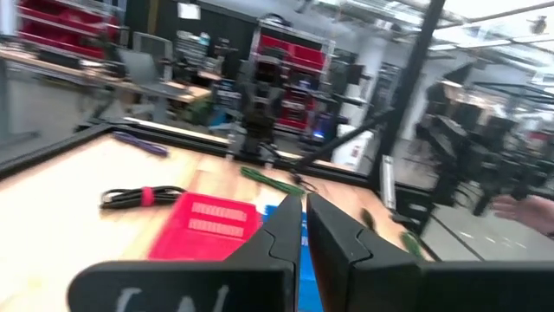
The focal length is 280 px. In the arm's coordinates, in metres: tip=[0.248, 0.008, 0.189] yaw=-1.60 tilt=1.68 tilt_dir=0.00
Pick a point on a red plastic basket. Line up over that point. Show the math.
Red plastic basket: at (212, 224)
Going straight down, the gripper lands: below the picture
Offset right in the picture ≈ -0.068 m
Offset up in the picture ≈ 0.277 m
Picture right, in the arm's axes = (cos(yaw), sin(yaw)) = (cos(-1.60), sin(-1.60)) = (-0.029, -1.000)
Picture up, in the arm's axes = (-sin(yaw), cos(yaw)) = (1.000, -0.029)
Move = offset right × picture right + offset up × picture up = -0.068 × (-0.029, -1.000) + 0.277 × (1.000, -0.029) = (0.279, 0.060) m
Goal = tip + move = (0.248, 0.008) + (0.279, 0.060) = (0.527, 0.068) m
Length of the move = √(0.279² + 0.060²) = 0.285 m
Lined up already (within 0.02 m)? 0.285 ≥ 0.02, so no
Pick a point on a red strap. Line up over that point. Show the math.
Red strap: at (147, 200)
Going straight down, the gripper lands: below the picture
Offset right in the picture ≈ -0.178 m
Offset up in the picture ≈ 0.305 m
Picture right, in the arm's axes = (cos(yaw), sin(yaw)) = (cos(-1.60), sin(-1.60)) = (-0.029, -1.000)
Picture up, in the arm's axes = (-sin(yaw), cos(yaw)) = (1.000, -0.029)
Move = offset right × picture right + offset up × picture up = -0.178 × (-0.029, -1.000) + 0.305 × (1.000, -0.029) = (0.310, 0.169) m
Goal = tip + move = (0.248, 0.008) + (0.310, 0.169) = (0.558, 0.177) m
Length of the move = √(0.310² + 0.169²) = 0.353 m
Lined up already (within 0.02 m)? 0.353 ≥ 0.02, so no
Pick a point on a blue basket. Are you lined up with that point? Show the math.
Blue basket: at (308, 293)
Going straight down, the gripper lands: below the picture
Offset right in the picture ≈ 0.063 m
Offset up in the picture ≈ 0.159 m
Picture right, in the arm's axes = (cos(yaw), sin(yaw)) = (cos(-1.60), sin(-1.60)) = (-0.029, -1.000)
Picture up, in the arm's axes = (-sin(yaw), cos(yaw)) = (1.000, -0.029)
Move = offset right × picture right + offset up × picture up = 0.063 × (-0.029, -1.000) + 0.159 × (1.000, -0.029) = (0.157, -0.068) m
Goal = tip + move = (0.248, 0.008) + (0.157, -0.068) = (0.405, -0.060) m
Length of the move = √(0.157² + (-0.068)²) = 0.171 m
Lined up (within 0.02 m)? 0.171 ≥ 0.02, so no
